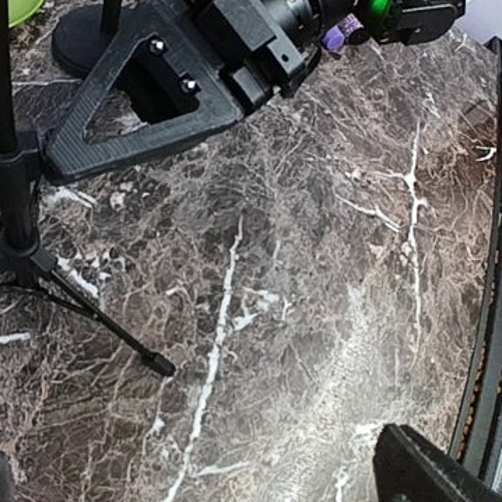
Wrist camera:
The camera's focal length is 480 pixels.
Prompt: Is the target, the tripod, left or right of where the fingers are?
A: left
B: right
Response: A

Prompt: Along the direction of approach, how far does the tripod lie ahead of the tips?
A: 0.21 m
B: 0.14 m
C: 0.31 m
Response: B

